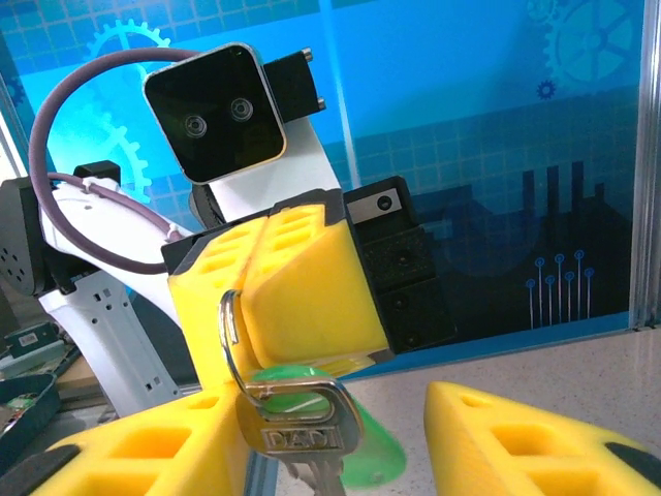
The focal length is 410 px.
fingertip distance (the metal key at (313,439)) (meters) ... 0.013
